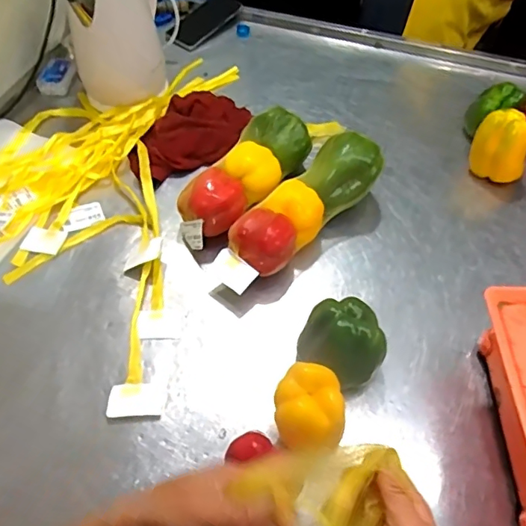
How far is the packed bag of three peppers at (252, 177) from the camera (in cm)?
73.8
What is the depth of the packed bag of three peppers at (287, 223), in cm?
70.6
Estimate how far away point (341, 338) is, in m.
0.544
